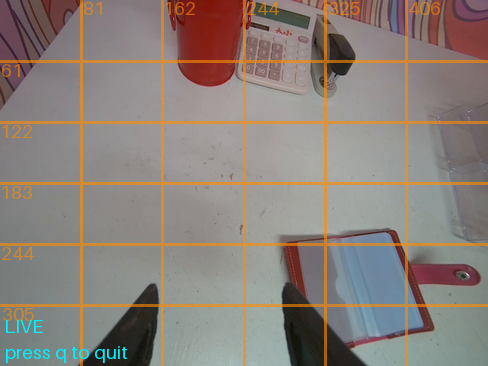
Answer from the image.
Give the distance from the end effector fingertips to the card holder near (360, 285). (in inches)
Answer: 8.5
